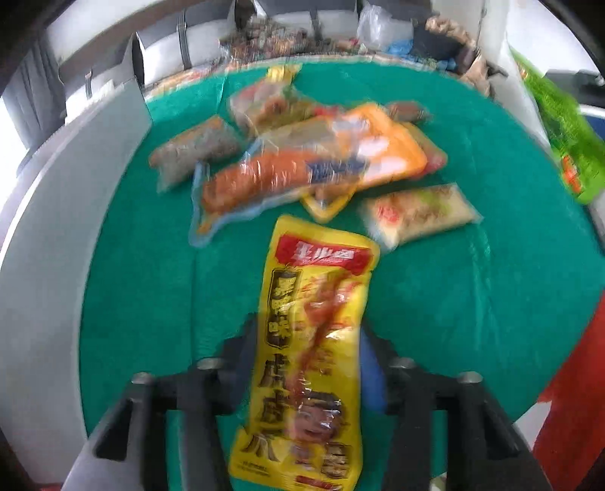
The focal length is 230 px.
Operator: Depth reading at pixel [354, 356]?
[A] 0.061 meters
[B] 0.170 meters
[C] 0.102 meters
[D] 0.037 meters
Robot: [C] 0.102 meters
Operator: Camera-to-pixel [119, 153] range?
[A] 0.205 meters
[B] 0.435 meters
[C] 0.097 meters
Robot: [A] 0.205 meters
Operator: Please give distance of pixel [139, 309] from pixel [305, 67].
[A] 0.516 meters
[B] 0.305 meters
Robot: [A] 0.516 meters
